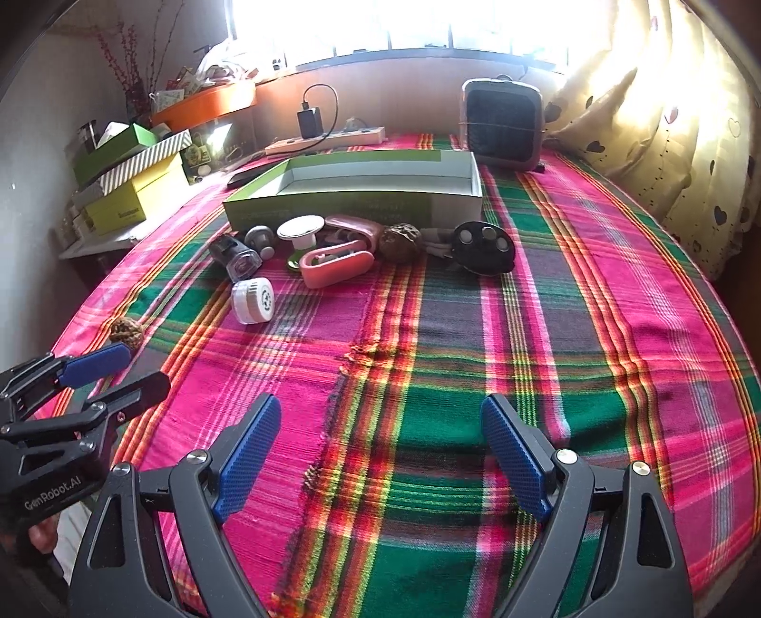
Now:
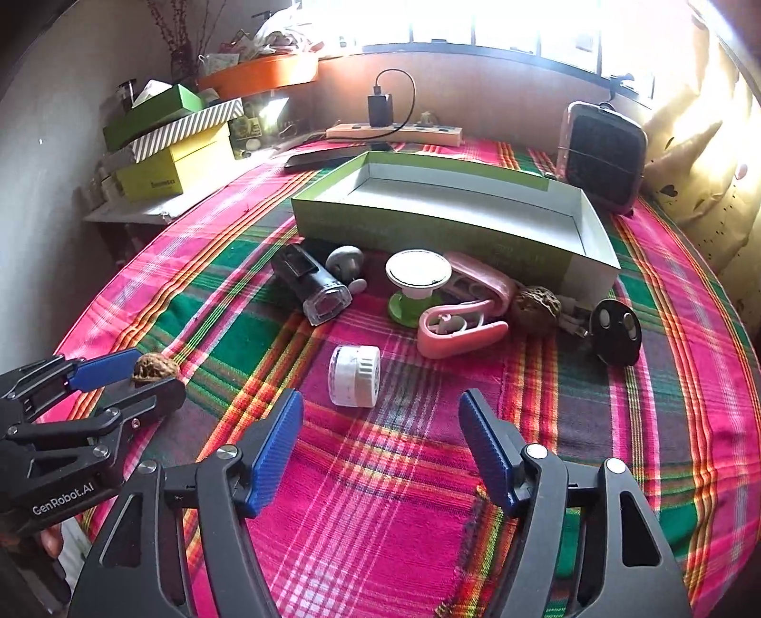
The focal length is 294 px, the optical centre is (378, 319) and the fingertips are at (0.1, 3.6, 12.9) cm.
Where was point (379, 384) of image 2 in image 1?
[272, 307]
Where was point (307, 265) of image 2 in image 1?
[230, 243]
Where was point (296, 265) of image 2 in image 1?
[222, 245]
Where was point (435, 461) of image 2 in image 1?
[309, 352]
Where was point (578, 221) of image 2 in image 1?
[471, 180]
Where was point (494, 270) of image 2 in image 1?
[367, 220]
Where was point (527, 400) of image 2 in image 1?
[390, 306]
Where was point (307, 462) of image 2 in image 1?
[221, 365]
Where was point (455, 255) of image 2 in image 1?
[337, 216]
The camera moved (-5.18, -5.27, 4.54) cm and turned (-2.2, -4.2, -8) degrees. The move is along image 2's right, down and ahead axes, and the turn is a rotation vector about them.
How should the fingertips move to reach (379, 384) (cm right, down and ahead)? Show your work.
In image 1: (272, 307)
Lens distortion: small
With the camera's turn undone = (272, 307) rotated by (2.2, 4.2, 8) degrees = (299, 283)
Disparity in y = 283 - 384 = -101 px
Pixels from centre = 283 - 319 = -36 px
Depth = (focal length * move down - pixels from centre * move ahead) / disparity = (294 * (-5.27) - (-36) * 4.54) / (-101) = (-1549.38 - (-163.44)) / (-101) = -1385.94 / (-101) = 13.7 cm
Right of the camera ≈ 0.0 cm
Down from the camera ≈ 3.2 cm
Offset = (right, down, depth) - fingertips = (0.0, 3.2, 13.7) - (0.1, 3.6, 12.9) = (-0.1, -0.4, 0.8) cm
Between the fingers? maybe
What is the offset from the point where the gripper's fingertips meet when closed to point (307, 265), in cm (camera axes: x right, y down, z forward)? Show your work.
In image 1: (230, 243)
Lens distortion: too large to triangulate
Estimated depth ≈ 17.1 cm
Right of the camera = (x - centre x) * depth / focal length = (307 - 378) * 17.1 / 294 = -4.1 cm
Down from the camera = (y - centre y) * depth / focal length = (265 - 319) * 17.1 / 294 = -3.1 cm
Offset = (right, down, depth) - fingertips = (-4.1, -3.1, 17.1) - (0.1, 3.6, 12.9) = (-4.2, -6.7, 4.2) cm
Between the fingers? no
